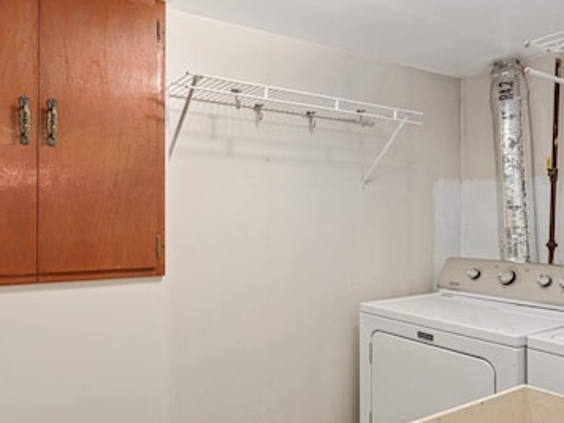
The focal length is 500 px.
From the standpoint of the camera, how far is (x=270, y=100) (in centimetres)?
211

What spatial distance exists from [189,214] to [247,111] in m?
0.55

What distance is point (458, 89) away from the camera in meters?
3.07

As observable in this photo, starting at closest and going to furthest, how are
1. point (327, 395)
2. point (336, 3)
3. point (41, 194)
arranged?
1. point (41, 194)
2. point (336, 3)
3. point (327, 395)

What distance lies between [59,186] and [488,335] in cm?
164

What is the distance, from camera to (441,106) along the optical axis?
298 cm

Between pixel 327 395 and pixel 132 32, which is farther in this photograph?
pixel 327 395

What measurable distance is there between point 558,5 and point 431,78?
94 cm

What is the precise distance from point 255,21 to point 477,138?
61.3 inches

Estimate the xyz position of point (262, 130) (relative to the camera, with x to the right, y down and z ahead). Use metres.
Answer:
(-0.09, -0.38, 2.34)

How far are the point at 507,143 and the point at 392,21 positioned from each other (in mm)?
935

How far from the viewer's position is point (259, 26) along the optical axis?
2.30m

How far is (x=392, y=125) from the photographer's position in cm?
279

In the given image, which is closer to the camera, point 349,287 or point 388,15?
point 388,15

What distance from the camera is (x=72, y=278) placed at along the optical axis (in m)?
1.72

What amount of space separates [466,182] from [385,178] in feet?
2.15

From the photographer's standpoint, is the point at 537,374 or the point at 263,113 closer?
the point at 537,374

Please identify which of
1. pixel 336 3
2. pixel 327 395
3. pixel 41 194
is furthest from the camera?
pixel 327 395

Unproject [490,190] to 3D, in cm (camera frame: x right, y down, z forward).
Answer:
(124, -12, 293)

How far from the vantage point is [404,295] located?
2808 mm

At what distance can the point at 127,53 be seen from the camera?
6.02ft

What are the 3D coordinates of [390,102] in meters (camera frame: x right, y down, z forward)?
(0.61, -0.61, 2.78)

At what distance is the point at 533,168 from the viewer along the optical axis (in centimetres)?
273
